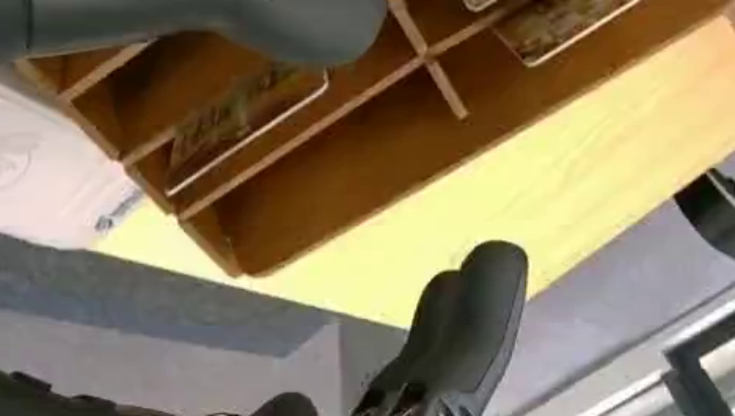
depth of the point at x=520, y=30
In m, please.
0.204
Under 0.13 m from the camera, the point at x=636, y=36? (yes/no)
No
closer to camera: the point at x=467, y=24 or the point at x=731, y=289?
point at x=467, y=24
Find the difference in distance from the camera, the point at x=683, y=283 versus the point at x=167, y=135. In m, please.
2.569
